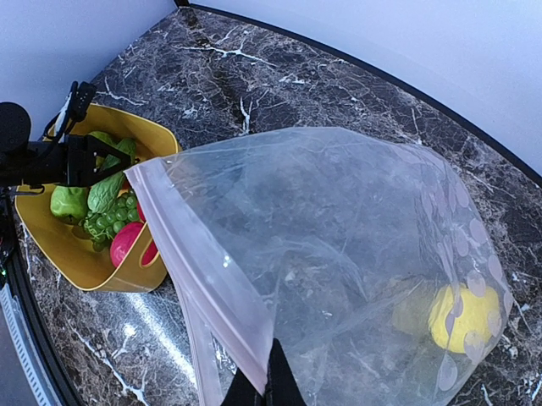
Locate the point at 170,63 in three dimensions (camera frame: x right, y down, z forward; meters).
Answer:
(-0.199, -0.300, 0.554)

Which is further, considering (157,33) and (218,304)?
(157,33)

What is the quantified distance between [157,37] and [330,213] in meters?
0.630

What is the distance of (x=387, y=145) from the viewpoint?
361mm

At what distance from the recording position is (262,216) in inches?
12.23

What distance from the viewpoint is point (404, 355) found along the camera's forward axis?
25.5cm

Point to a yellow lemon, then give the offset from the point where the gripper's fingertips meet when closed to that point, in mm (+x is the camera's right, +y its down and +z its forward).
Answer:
[461, 317], offset (216, 72, 154)

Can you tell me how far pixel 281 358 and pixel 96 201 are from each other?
37.3 cm

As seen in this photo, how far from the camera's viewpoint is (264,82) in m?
0.459

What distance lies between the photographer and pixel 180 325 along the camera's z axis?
0.340 metres

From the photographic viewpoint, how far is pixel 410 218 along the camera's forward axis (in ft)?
1.045

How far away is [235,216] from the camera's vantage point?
12.00 inches

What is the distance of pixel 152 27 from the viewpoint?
65.8 cm

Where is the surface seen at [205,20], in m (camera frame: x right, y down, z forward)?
(-0.139, -0.440, 0.595)

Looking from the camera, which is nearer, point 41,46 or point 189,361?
point 189,361

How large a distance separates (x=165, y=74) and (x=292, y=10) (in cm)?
28.7

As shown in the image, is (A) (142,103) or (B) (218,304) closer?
(B) (218,304)

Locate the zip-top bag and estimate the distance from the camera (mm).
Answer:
(340, 254), 297 mm

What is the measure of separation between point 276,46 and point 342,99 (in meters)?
0.187
